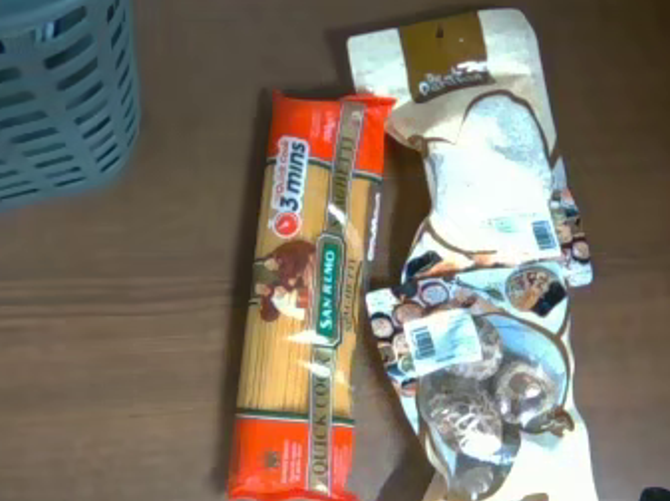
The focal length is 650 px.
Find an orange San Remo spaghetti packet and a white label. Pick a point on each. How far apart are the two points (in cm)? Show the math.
Orange San Remo spaghetti packet: pixel (317, 211), depth ≈ 45.9 cm
White label: pixel (442, 334), depth ≈ 46.5 cm
Offset across the image ≈ 12.6 cm
Depth offset = 46.5 − 45.9 = 0.6 cm
Total distance = √(offset across the image² + depth offset²) = √(12.6² + 0.6²) = 12.6 cm
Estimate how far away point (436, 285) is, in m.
0.478
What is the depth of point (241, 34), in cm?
52.0
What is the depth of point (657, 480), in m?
0.490
